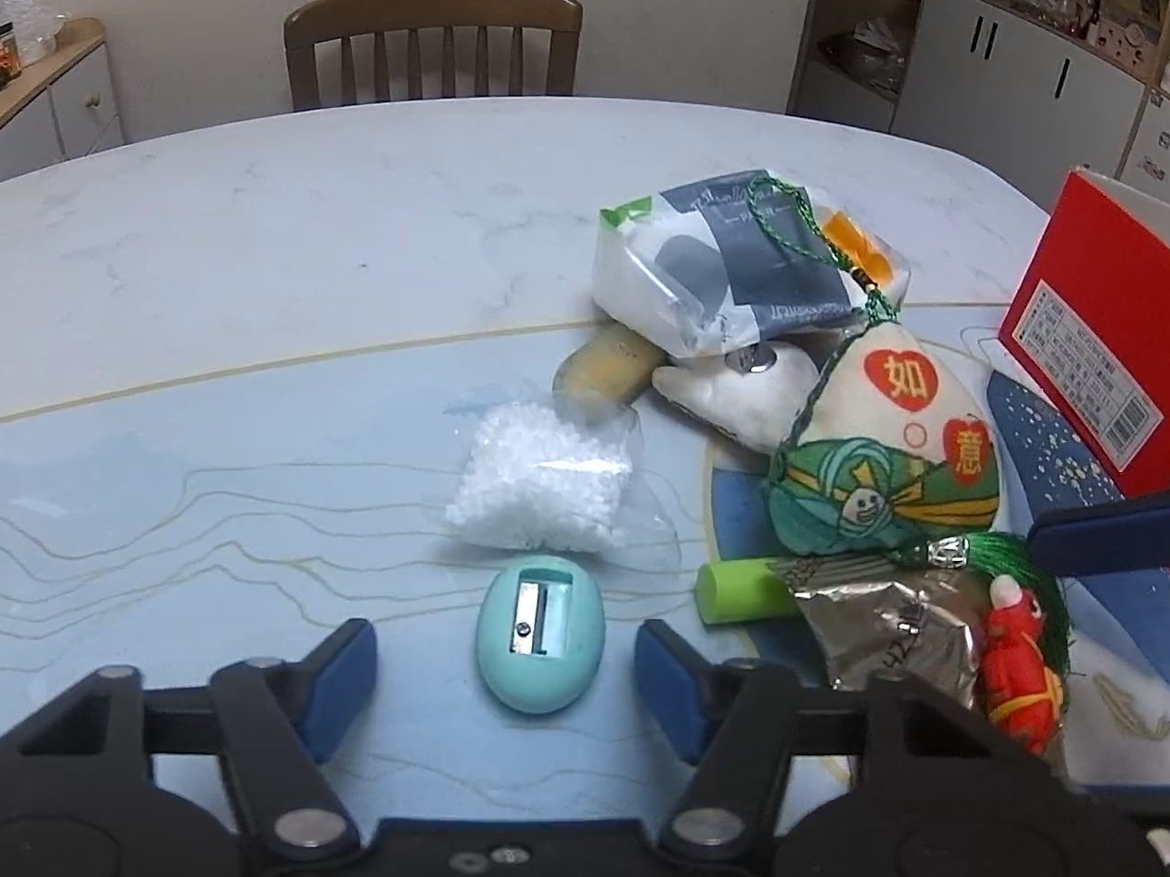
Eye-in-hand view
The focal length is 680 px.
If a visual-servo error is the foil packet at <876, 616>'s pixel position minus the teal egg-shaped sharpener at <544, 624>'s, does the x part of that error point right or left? right
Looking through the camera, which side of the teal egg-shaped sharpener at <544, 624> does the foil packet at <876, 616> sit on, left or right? right
